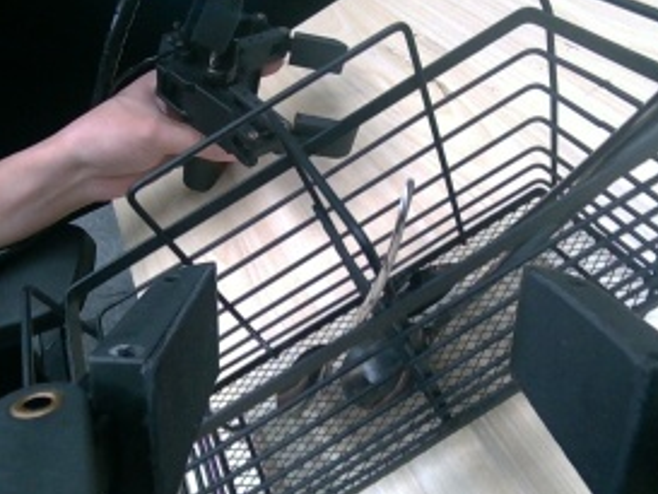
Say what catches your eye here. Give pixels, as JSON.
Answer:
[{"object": "basket", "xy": [480, 153]}]

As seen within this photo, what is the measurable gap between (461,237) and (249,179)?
0.402 feet

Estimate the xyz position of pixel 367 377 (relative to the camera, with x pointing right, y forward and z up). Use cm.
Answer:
(1.7, 23.2, -5.8)

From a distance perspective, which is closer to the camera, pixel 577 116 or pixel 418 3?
pixel 577 116

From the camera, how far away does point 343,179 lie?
0.36 metres

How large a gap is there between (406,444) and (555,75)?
0.16 metres

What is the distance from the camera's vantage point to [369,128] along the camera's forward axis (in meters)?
0.38

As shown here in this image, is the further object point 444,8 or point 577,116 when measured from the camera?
point 444,8

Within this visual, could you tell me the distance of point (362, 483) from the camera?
20.9 centimetres

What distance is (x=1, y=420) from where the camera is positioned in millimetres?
59

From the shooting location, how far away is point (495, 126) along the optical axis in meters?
0.34

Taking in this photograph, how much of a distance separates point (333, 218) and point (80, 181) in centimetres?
16.7

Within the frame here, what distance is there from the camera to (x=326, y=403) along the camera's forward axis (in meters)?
0.26

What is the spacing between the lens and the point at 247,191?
0.625 feet

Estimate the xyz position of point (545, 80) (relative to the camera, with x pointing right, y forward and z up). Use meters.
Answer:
(0.141, 0.345, 0.108)

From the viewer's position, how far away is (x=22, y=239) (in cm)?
35.9

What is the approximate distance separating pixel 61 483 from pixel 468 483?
0.686 ft

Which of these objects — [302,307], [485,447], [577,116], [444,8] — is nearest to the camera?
[485,447]
